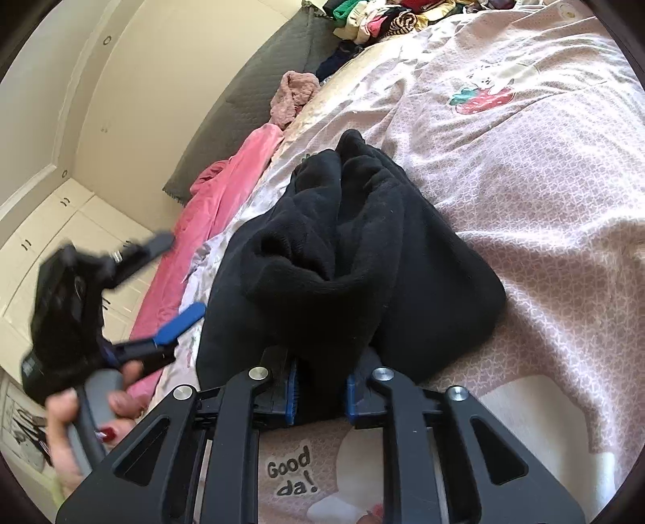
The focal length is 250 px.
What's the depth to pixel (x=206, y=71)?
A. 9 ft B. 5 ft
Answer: B
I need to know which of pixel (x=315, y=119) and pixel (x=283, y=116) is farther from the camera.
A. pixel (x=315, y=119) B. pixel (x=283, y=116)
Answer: B
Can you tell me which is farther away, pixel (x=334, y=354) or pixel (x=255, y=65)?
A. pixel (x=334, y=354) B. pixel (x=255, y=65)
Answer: B
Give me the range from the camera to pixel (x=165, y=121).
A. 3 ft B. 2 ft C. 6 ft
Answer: C
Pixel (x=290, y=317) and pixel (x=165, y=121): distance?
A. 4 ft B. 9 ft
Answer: B
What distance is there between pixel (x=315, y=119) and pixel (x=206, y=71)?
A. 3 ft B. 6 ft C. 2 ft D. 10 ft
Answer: B
